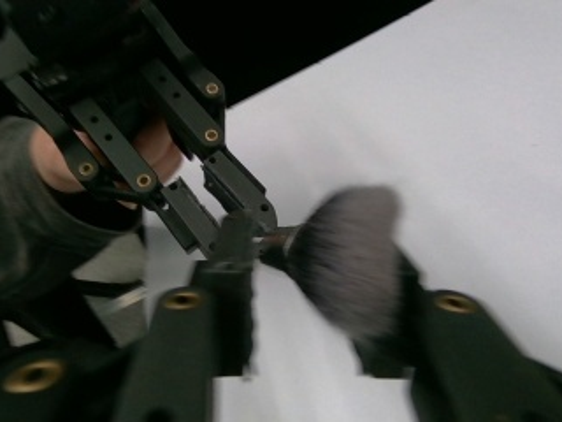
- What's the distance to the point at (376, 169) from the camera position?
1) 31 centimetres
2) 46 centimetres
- 1
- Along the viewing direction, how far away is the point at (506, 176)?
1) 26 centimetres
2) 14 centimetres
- 1
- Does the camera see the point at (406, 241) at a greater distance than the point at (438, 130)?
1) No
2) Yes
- 1
